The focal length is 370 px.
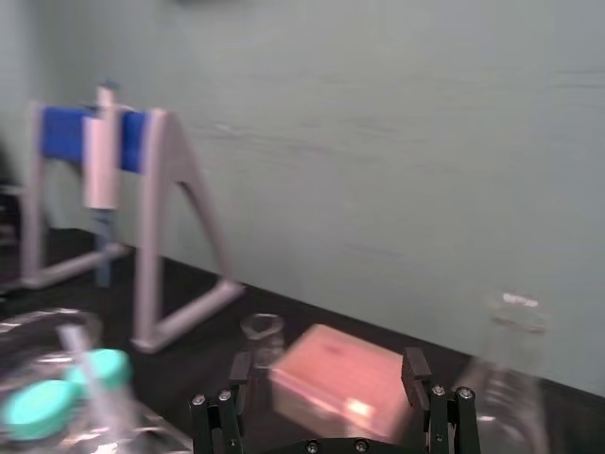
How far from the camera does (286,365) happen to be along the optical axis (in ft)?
1.152

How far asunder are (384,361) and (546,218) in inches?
15.52

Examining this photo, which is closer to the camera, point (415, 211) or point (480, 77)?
point (480, 77)

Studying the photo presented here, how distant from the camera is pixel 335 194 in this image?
755 mm

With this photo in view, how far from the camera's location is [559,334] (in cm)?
62.2

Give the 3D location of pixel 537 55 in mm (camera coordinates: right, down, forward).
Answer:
(318, -245, 508)

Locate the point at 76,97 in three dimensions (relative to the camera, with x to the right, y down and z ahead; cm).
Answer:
(-70.0, -41.1, 112.1)

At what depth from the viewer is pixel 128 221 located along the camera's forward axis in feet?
3.980

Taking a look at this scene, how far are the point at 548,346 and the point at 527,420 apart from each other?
429mm

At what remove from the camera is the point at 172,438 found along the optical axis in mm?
263

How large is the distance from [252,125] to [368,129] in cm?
26.8

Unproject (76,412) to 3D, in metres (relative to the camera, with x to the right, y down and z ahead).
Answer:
(-0.147, 0.115, 0.236)

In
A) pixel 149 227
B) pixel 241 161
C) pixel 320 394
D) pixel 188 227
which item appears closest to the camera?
pixel 320 394

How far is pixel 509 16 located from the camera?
509 millimetres

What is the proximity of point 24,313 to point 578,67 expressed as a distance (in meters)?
0.835

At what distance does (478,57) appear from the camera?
544mm

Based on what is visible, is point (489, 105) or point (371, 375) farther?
point (489, 105)

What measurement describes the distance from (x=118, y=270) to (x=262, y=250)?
1.192 feet

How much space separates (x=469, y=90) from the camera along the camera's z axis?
56.5 centimetres

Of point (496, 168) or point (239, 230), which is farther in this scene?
point (239, 230)

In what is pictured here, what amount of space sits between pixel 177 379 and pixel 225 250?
18.1 cm

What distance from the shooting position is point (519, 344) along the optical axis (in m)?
0.259

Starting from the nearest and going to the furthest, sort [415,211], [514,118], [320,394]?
[320,394]
[514,118]
[415,211]
